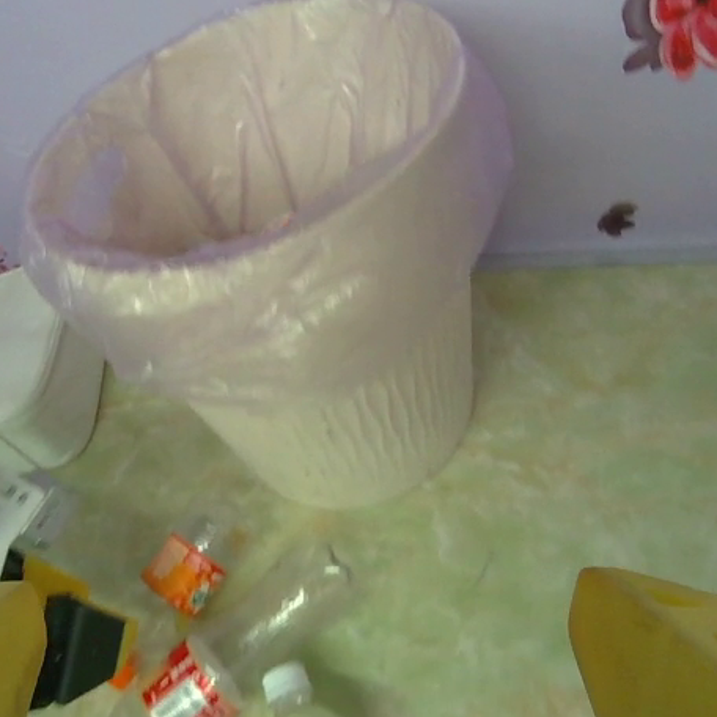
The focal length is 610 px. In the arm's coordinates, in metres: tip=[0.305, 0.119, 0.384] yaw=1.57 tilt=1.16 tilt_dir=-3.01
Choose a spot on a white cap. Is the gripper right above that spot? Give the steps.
White cap: pixel (286, 680)
Going straight down, the gripper lands: below the image
Offset right in the image ≈ -0.113 m
Offset up in the image ≈ 0.072 m
Image right, in the arm's axes = (cos(yaw), sin(yaw)) = (cos(1.57), sin(1.57)) = (0.001, 1.000)
Image up, in the arm's axes = (-sin(yaw), cos(yaw)) = (-1.000, 0.001)
Move = offset right × image right + offset up × image up = -0.113 × (0.001, 1.000) + 0.072 × (-1.000, 0.001) = (-0.072, -0.113) m
New position = tip + move = (0.305, 0.119) + (-0.072, -0.113) = (0.233, 0.006) m
Distance to move = √((-0.072)² + (-0.113)²) = 0.134 m
Lined up (within 0.02 m)? 0.134 ≥ 0.02, so no
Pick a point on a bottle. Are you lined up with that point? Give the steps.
Bottle: pixel (189, 698)
Going straight down, the gripper lands: below the image
Offset right in the image ≈ -0.174 m
Offset up in the image ≈ 0.063 m
Image right, in the arm's axes = (cos(yaw), sin(yaw)) = (cos(1.57), sin(1.57)) = (0.001, 1.000)
Image up, in the arm's axes = (-sin(yaw), cos(yaw)) = (-1.000, 0.001)
Move = offset right × image right + offset up × image up = -0.174 × (0.001, 1.000) + 0.063 × (-1.000, 0.001) = (-0.063, -0.174) m
New position = tip + move = (0.305, 0.119) + (-0.063, -0.174) = (0.242, -0.055) m
Distance to move = √((-0.063)² + (-0.174)²) = 0.185 m
Lined up (within 0.02 m)? 0.185 ≥ 0.02, so no
